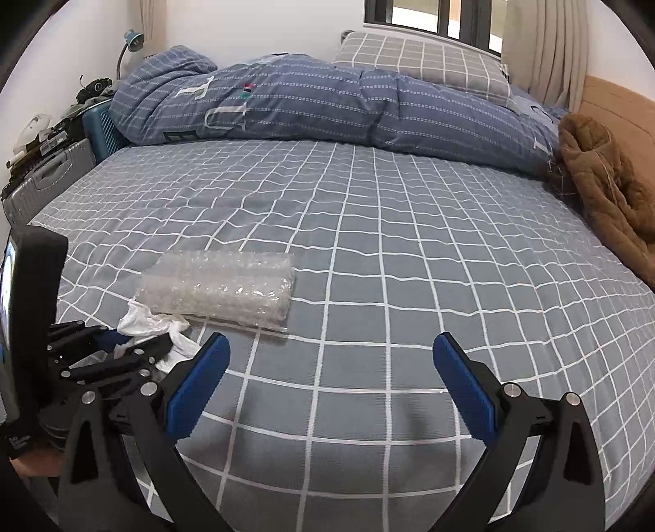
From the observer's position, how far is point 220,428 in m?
0.129

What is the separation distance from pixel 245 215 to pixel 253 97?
449mm

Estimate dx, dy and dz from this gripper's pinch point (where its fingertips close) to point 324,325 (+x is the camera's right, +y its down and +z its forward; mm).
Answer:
(-9, 11, 69)

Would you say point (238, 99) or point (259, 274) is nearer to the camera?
point (259, 274)

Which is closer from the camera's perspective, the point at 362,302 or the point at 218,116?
the point at 362,302

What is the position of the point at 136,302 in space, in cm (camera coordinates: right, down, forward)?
(-17.8, 3.2, 17.5)

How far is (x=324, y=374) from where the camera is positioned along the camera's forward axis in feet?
0.548

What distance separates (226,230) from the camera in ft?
0.957

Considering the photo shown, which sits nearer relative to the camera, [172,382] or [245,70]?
[172,382]

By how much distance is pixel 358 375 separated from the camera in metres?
0.167

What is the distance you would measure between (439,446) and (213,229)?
32.5 cm

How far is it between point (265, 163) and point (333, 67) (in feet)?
1.129

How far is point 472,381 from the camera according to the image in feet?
0.241

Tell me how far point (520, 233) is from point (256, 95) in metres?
0.685

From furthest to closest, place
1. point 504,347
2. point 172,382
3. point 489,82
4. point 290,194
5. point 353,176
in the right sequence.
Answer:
1. point 489,82
2. point 353,176
3. point 290,194
4. point 504,347
5. point 172,382

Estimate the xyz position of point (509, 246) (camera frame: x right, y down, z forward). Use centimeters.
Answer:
(25.7, -3.0, 30.4)

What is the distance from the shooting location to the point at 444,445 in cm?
12.5

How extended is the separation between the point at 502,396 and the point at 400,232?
0.263m

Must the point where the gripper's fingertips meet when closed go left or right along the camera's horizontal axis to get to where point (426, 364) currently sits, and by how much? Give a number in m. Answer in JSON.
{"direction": "right", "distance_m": 0.070}

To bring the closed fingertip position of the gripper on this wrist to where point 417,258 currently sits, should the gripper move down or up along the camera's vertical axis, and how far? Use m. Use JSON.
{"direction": "up", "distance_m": 0.046}

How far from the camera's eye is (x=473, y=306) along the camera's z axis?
217mm

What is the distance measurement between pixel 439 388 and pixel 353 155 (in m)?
0.531

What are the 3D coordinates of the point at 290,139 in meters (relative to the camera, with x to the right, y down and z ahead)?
(-0.119, -0.348, 0.620)

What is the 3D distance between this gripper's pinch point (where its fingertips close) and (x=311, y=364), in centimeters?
5.7

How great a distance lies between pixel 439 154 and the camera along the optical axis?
1.929ft

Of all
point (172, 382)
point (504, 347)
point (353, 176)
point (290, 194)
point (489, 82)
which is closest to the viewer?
point (172, 382)

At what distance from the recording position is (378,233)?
303 mm
